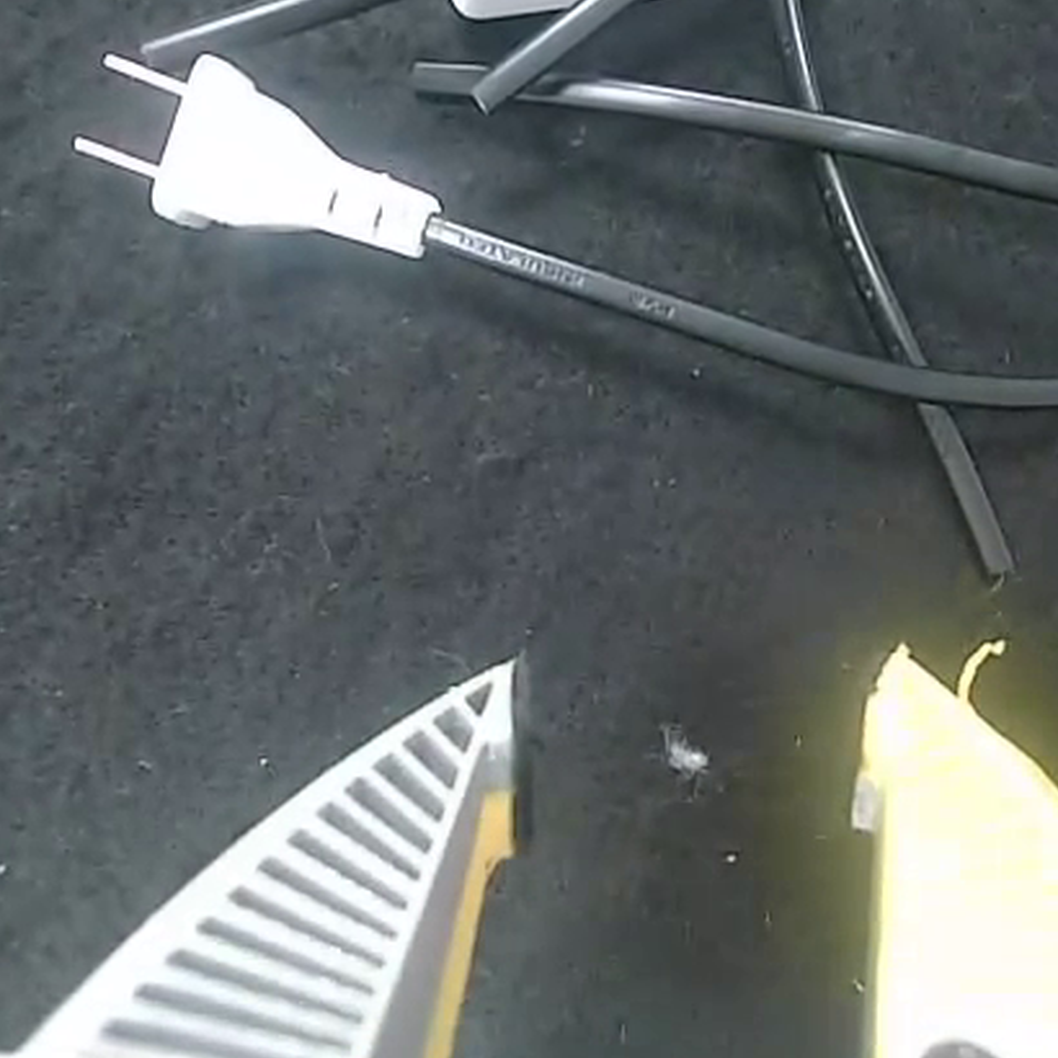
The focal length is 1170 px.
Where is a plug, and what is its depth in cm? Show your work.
Location: (259, 169)
Edges: (219, 223), (293, 111)
Size in pixels = √((293 - 219)² + (223 - 111)²) = 134 px
Real size ≈ 2.0 cm
Distance from the camera = focal length × real size / size in pixels = 1170 × 2.0 / 134 = 17.5 cm
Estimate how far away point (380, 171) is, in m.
0.187
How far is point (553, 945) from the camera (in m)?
0.168
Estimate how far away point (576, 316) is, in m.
0.185
